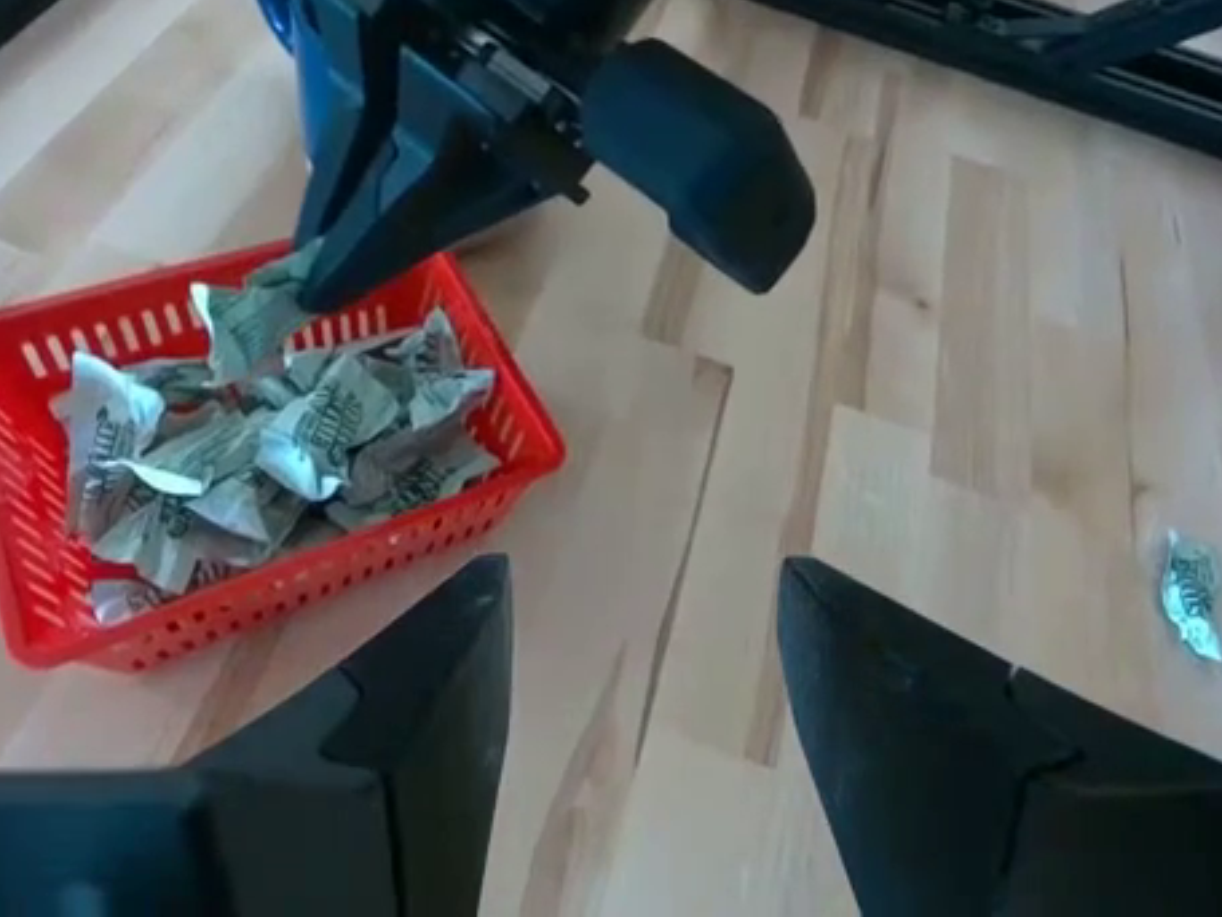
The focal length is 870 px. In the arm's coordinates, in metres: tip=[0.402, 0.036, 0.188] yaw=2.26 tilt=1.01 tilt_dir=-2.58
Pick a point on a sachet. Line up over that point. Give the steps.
Sachet: pixel (247, 315)
Going straight down, the gripper lands at: (492, 876)
Offset right in the image: about -0.081 m
Offset up in the image: about 0.108 m
Image right, in the arm's axes = (cos(yaw), sin(yaw)) = (cos(2.26), sin(2.26)) = (-0.636, 0.772)
Image up, in the arm's axes = (-sin(yaw), cos(yaw)) = (-0.772, -0.636)
Move = offset right * image right + offset up * image up = -0.081 * (-0.636, 0.772) + 0.108 * (-0.772, -0.636) = (-0.032, -0.131) m
Target = tip + move = (0.402, 0.036) + (-0.032, -0.131) = (0.370, -0.095) m
Length of the move = sqrt((-0.032)^2 + (-0.131)^2) = 0.135 m
Lined up already (within 0.02 m)? 0.135 >= 0.02, so no
